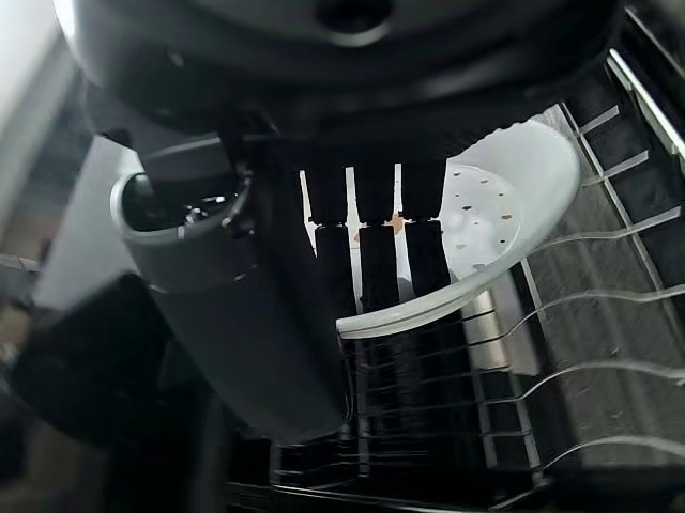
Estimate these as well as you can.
Estimate the true distance between point x=543, y=229 and point x=88, y=30. Measure in millimeters. Roughly is fine. Leave out the unit.
146
Estimate the true distance between point x=215, y=18 and point x=274, y=274. Measure in millimeters. Roughly is fine. Leave out the unit.
35
Estimate the true distance between point x=428, y=199 and point x=307, y=419. Measure in millimeters. Roughly is fine. Leave out the unit.
100
What's the additional depth of point x=307, y=419 compared with point x=215, y=18? Measure in millimeters. Roughly is fine. Leave out the unit.
40
What's the z-distance of point x=428, y=199 from the camera? Measure in millimeters. Roughly is fine. Leave out the unit.
138
Camera-wise, point x=543, y=229 or point x=88, y=30, which is closer?
point x=88, y=30
